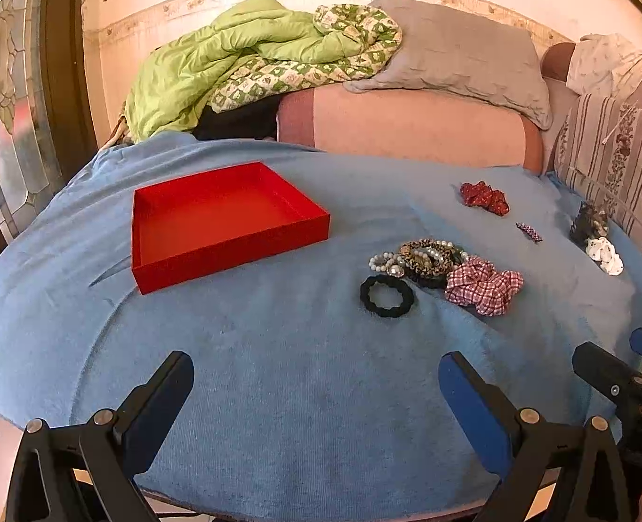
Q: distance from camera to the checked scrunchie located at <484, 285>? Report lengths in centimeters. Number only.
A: 24.9
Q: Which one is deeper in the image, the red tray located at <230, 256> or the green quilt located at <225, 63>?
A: green quilt
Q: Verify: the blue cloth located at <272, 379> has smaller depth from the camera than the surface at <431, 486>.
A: no
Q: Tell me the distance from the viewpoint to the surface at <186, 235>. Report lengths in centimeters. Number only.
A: 35.6
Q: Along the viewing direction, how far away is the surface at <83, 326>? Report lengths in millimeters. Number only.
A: 222
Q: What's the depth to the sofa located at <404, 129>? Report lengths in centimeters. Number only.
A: 67.7
